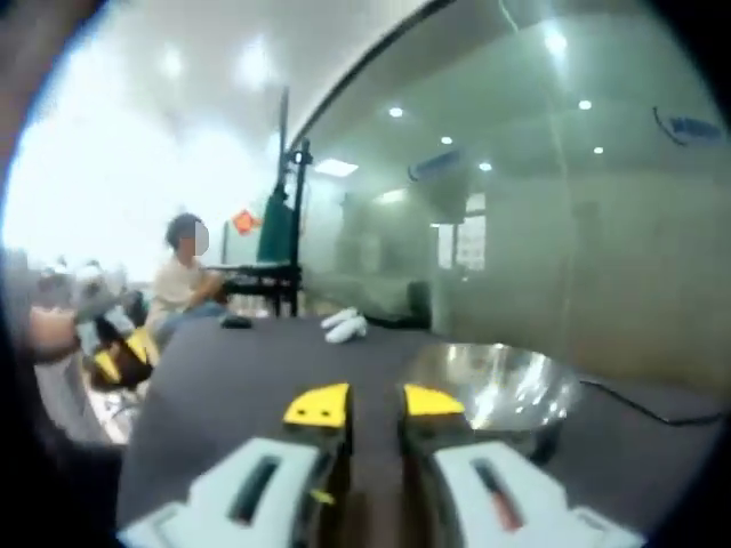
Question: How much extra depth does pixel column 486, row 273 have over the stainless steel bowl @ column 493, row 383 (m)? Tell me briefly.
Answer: 0.338 m, approximately.

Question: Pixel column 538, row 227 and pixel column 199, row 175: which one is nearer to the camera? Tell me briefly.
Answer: That would be pixel column 538, row 227.

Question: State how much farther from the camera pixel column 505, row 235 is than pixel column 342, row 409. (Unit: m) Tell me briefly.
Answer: Roughly 0.450 m farther from the camera.

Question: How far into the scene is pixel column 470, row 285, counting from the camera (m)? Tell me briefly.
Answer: That's 0.631 m.

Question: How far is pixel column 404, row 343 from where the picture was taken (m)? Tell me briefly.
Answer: It's roughly 0.594 m from the lens.

